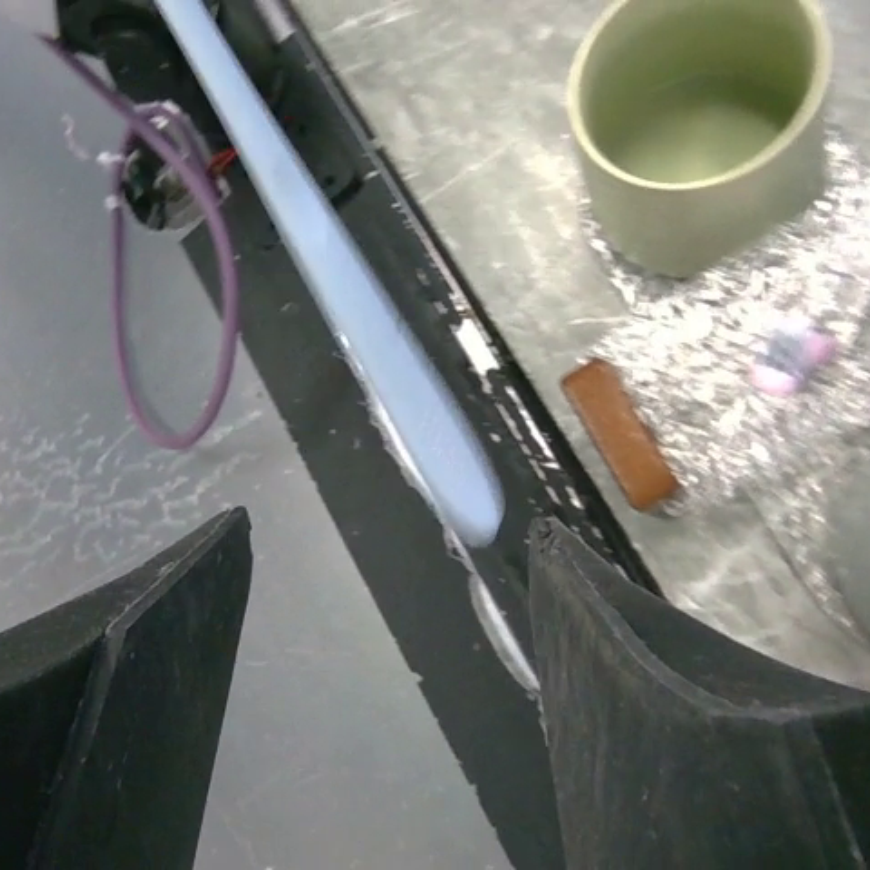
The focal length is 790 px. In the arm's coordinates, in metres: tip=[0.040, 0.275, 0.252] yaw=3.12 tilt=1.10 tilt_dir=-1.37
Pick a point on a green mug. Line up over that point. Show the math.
Green mug: at (696, 89)
Going straight down, the gripper lands at: (472, 540)
Offset right in the picture ≈ 0.052 m
Offset up in the picture ≈ 0.214 m
Picture right, in the arm's axes = (cos(yaw), sin(yaw)) = (cos(3.12), sin(3.12)) = (-1.000, 0.022)
Picture up, in the arm's axes = (-sin(yaw), cos(yaw)) = (-0.022, -1.000)
Move = offset right * picture right + offset up * picture up = 0.052 * (-1.000, 0.022) + 0.214 * (-0.022, -1.000) = (-0.057, -0.213) m
Goal = tip + move = (0.040, 0.275) + (-0.057, -0.213) = (-0.017, 0.062) m
Distance to move = sqrt((-0.057)^2 + (-0.213)^2) = 0.220 m
Lined up before the move (within 0.02 m)? 0.220 >= 0.02, so no
